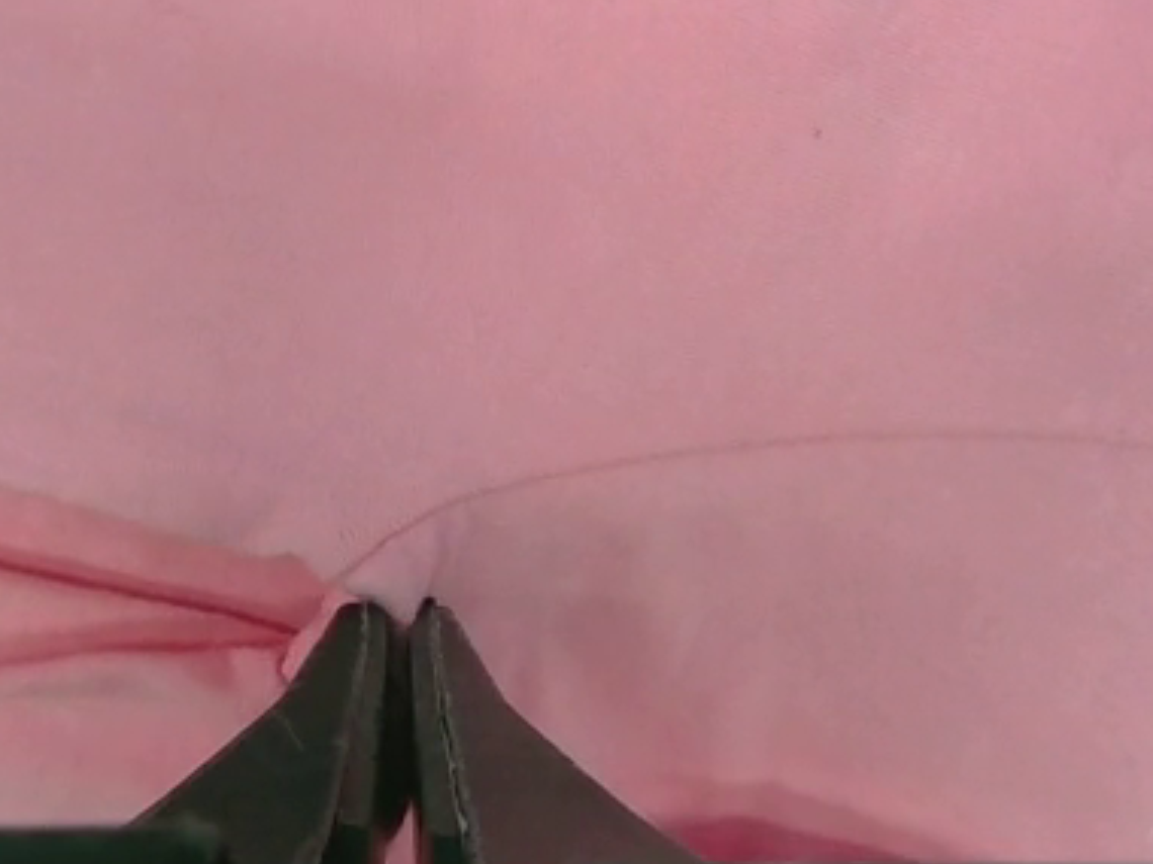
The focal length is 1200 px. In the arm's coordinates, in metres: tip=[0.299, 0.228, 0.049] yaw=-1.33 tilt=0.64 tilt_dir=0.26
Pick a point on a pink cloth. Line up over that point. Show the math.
Pink cloth: at (43, 216)
Where the gripper would land: (404, 559)
Error right in the image ≈ -0.052 m
Error up in the image ≈ 0.051 m
Image right, in the arm's axes = (cos(yaw), sin(yaw)) = (cos(-1.33), sin(-1.33)) = (0.238, -0.971)
Image up, in the arm's axes = (-sin(yaw), cos(yaw)) = (0.971, 0.238)
Move = error right · image right + error up · image up = -0.052 · (0.238, -0.971) + 0.051 · (0.971, 0.238) = (0.037, 0.063) m
Goal = tip + move = (0.299, 0.228) + (0.037, 0.063) = (0.336, 0.291) m
Distance to move = √(0.037² + 0.063²) = 0.073 m
Lined up already (within 0.02 m)? 0.073 ≥ 0.02, so no
